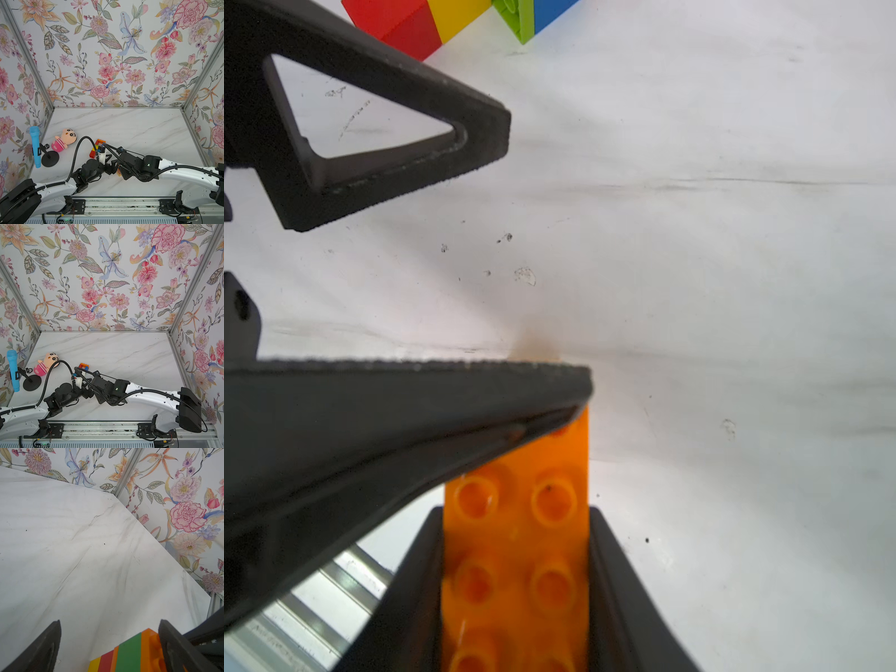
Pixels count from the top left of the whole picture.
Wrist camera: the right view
Input: Is the long orange brick at (515, 558) less than 1 cm from the gripper's fingertips?
Output: No.
